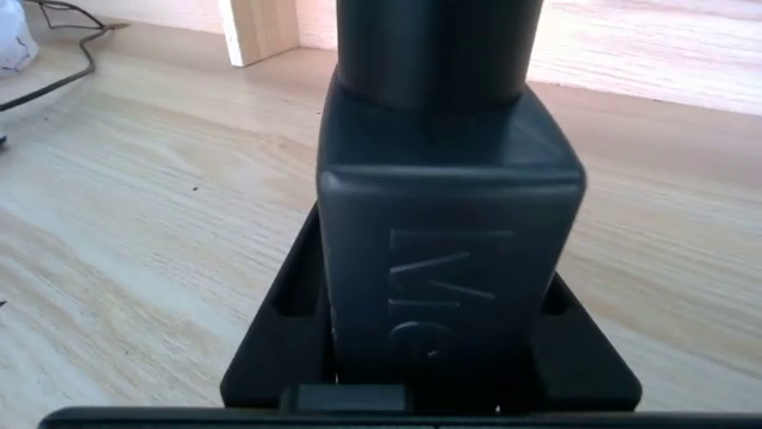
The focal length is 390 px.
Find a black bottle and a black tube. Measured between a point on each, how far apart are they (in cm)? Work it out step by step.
Black bottle: pixel (450, 173), depth ≈ 5.3 cm
Black tube: pixel (435, 54), depth ≈ 5.5 cm
Offset across the image ≈ 1.8 cm
Depth offset = 5.5 - 5.3 = 0.2 cm
Total distance = sqrt(offset across the image^2 + depth offset^2) = sqrt(1.8^2 + 0.2^2) = 1.8 cm
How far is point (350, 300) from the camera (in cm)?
6.5
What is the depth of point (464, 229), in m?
0.056
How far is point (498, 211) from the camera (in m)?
0.054
